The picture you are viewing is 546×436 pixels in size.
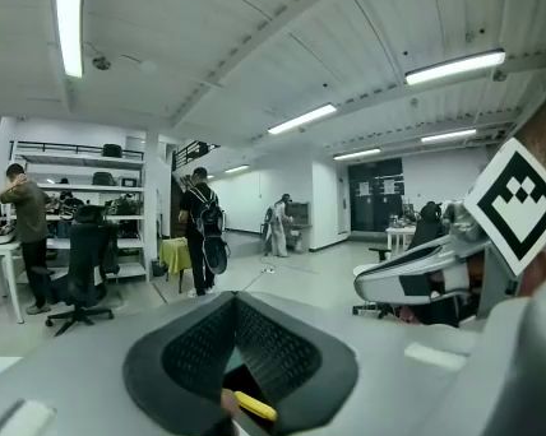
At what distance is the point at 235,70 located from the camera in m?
1.81

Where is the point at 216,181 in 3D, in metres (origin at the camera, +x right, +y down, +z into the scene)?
(-2.158, -1.395, 7.034)

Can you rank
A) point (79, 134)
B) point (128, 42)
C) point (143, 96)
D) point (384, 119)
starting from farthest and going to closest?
point (79, 134), point (384, 119), point (143, 96), point (128, 42)

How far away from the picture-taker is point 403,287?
0.16 m

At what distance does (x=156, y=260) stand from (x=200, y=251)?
4.211ft

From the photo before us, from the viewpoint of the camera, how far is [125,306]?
1.68 m

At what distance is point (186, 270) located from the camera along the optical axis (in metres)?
3.01

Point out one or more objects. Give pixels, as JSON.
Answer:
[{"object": "yellow handle", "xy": [253, 407]}]

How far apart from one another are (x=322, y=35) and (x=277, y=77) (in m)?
0.86

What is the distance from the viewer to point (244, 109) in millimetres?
3036

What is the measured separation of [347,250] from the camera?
504.6 centimetres

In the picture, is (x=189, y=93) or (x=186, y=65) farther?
(x=189, y=93)

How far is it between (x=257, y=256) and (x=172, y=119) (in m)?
3.43

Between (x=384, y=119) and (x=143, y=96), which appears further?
(x=384, y=119)

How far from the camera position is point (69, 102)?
154.0 centimetres

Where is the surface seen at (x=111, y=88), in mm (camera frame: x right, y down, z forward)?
(-2242, -1854, 1766)

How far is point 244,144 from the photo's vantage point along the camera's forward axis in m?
4.43

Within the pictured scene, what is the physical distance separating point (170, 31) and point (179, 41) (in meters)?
0.17
